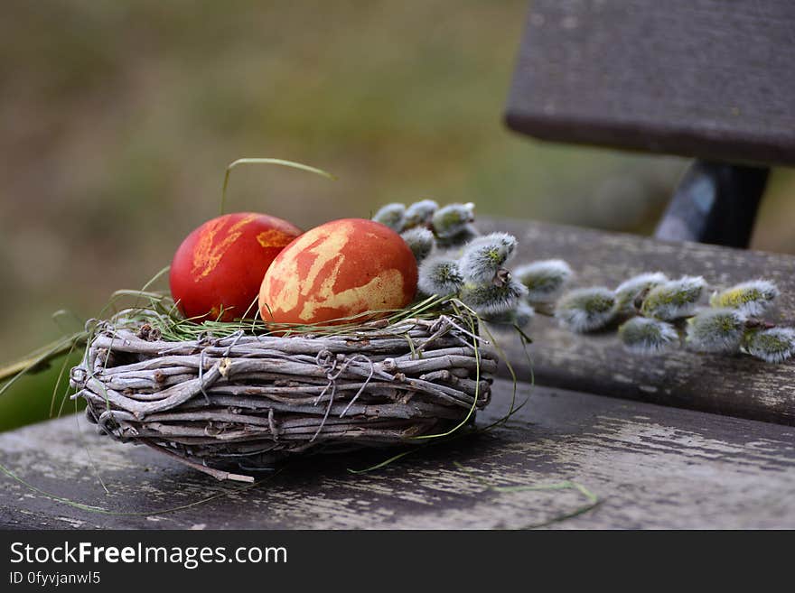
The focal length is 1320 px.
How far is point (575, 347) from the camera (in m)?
0.554
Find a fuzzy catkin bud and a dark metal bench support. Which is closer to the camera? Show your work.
Fuzzy catkin bud: at (747, 297), depth ≈ 48.9 cm
Dark metal bench support: at (715, 205), depth ≈ 63.8 cm
Comparison: 48.9 < 63.8
Closer to the camera: fuzzy catkin bud
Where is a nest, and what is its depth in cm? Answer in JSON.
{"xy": [284, 388], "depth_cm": 41.5}
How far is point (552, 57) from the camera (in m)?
0.611
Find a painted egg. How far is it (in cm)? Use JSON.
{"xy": [339, 274], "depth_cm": 45.7}
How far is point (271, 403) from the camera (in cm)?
41.8
